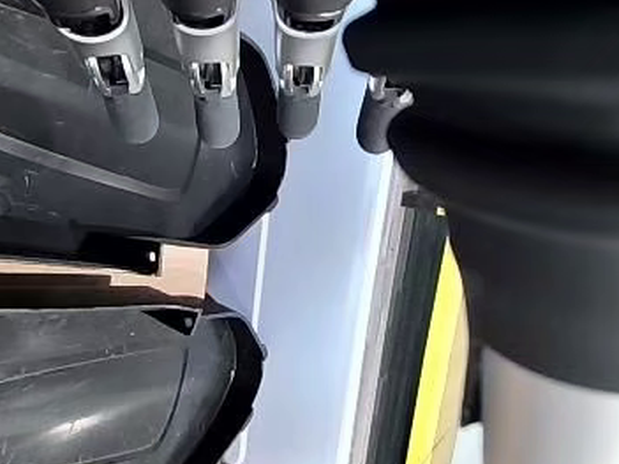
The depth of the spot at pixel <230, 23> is 14.3 centimetres.
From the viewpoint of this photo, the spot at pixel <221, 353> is 46.6 centimetres away.
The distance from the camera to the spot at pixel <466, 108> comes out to 6.3 centimetres.
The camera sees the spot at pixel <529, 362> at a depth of 6.5 centimetres.
